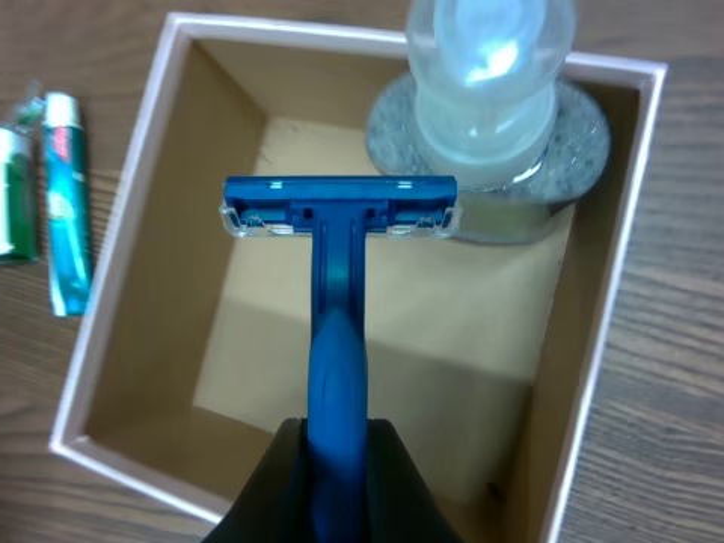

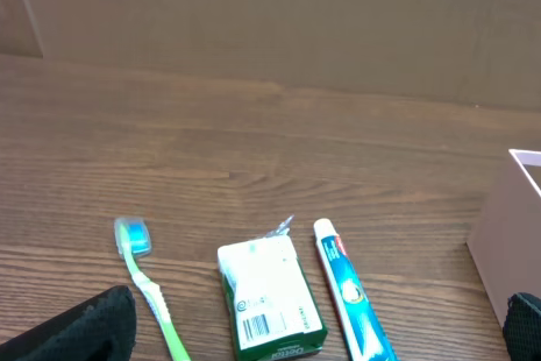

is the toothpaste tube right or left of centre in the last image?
right

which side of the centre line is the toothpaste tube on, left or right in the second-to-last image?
left

